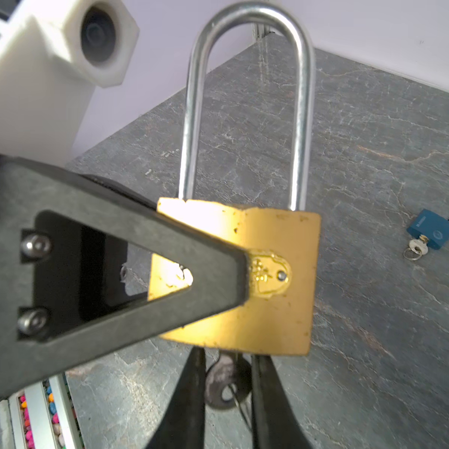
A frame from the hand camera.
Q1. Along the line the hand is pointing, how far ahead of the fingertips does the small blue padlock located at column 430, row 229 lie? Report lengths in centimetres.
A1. 19.7cm forward.

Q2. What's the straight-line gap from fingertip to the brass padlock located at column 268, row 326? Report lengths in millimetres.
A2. That's about 27mm.

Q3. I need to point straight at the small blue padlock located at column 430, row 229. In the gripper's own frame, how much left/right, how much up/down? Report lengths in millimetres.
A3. Go 247mm right and 62mm down.

